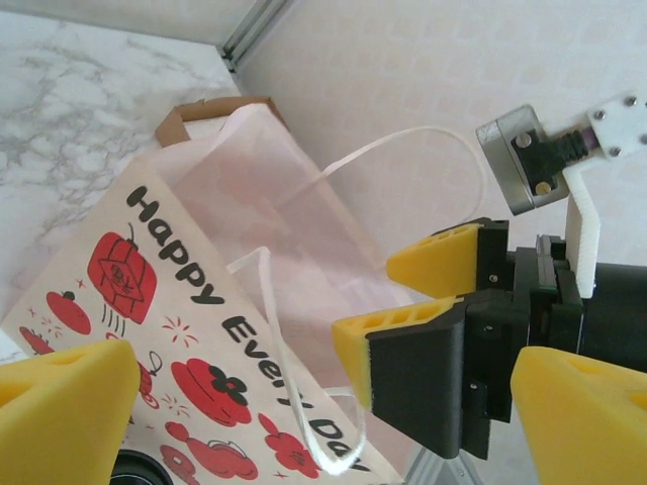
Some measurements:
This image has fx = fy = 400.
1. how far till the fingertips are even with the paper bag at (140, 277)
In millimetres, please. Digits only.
103
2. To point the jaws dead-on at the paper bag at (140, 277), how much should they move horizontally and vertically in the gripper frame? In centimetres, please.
left 10.0 / down 4.8
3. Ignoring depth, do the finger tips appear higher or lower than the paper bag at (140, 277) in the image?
lower
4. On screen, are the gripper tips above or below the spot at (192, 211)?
below
